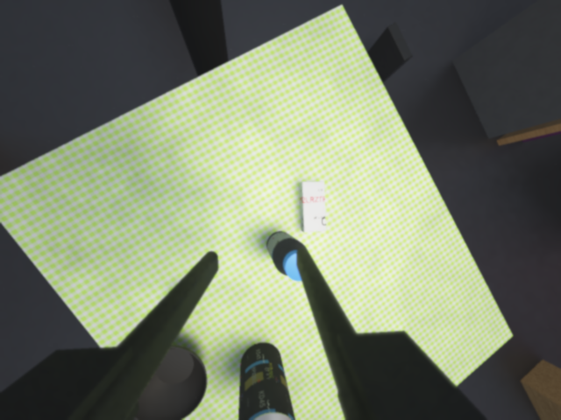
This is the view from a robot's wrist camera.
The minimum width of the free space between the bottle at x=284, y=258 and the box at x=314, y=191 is 19 millimeters.
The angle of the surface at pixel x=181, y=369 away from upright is 90°.
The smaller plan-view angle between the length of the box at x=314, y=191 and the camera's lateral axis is 88°.
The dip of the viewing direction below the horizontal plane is 80°.
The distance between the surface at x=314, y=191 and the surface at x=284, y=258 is 138 millimeters.
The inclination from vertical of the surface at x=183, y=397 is 39°.
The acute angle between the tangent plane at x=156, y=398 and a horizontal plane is 50°.
